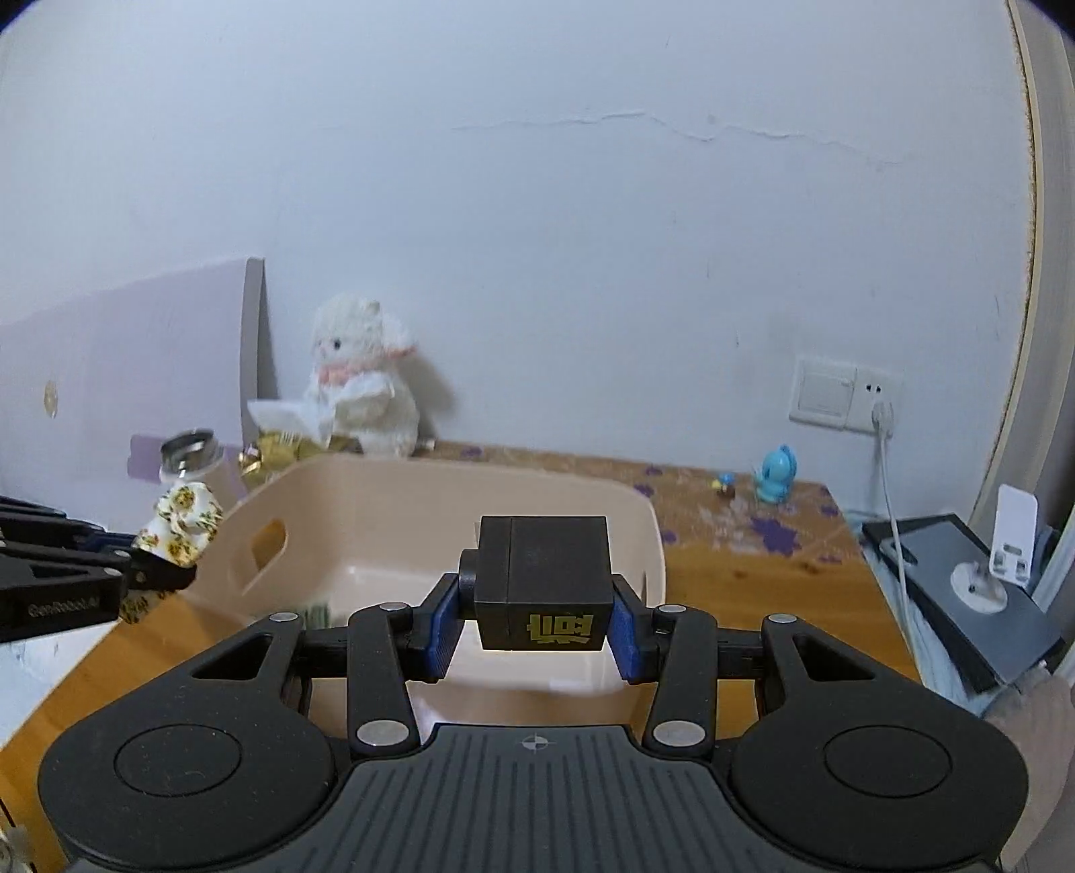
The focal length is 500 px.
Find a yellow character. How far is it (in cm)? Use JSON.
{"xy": [545, 629], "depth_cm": 12.4}
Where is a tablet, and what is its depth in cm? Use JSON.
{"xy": [947, 554], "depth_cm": 51.2}
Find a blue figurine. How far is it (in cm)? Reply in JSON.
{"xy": [777, 474], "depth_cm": 56.4}
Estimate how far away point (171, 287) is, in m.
0.65
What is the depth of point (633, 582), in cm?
36.0
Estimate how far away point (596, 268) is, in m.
0.58
